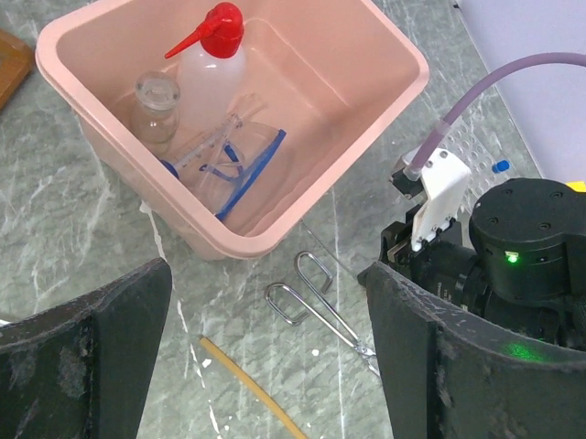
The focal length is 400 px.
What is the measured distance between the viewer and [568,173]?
66.5cm

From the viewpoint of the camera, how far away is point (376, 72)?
42.7 cm

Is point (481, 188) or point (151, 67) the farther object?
point (481, 188)

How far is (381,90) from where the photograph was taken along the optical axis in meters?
0.433

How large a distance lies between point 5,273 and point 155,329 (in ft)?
0.916

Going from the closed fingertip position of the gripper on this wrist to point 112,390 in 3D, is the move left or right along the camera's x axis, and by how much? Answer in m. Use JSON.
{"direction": "left", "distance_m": 0.036}

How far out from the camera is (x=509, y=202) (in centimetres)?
24.1

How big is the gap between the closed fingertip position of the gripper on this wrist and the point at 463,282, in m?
0.205

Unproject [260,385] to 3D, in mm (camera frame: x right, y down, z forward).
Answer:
(-31, 160, 377)

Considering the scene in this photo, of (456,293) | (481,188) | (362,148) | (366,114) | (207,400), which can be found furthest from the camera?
(481,188)

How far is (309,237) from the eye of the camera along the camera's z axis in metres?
0.448

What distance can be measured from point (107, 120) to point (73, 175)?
0.496 ft

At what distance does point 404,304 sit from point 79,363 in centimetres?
7.8

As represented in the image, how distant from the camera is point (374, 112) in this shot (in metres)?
0.414

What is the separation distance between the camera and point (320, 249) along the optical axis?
1.470 feet

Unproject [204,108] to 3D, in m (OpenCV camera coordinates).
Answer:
(-0.088, -0.111, 0.392)

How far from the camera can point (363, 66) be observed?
43.1cm

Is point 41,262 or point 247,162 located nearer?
point 41,262

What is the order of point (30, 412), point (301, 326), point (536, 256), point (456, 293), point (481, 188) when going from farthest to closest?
point (481, 188), point (301, 326), point (456, 293), point (536, 256), point (30, 412)

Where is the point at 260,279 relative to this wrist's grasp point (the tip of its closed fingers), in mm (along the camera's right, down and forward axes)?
(-24, 44, 262)

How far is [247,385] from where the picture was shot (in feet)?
1.215

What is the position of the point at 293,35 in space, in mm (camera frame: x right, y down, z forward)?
(0, -215, 461)

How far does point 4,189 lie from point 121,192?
0.323ft

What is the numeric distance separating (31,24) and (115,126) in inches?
10.25

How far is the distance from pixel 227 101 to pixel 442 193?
23.0 cm

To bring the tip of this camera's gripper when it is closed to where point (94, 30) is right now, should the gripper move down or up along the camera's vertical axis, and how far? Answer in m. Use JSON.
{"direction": "up", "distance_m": 0.155}

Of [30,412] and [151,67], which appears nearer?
[30,412]
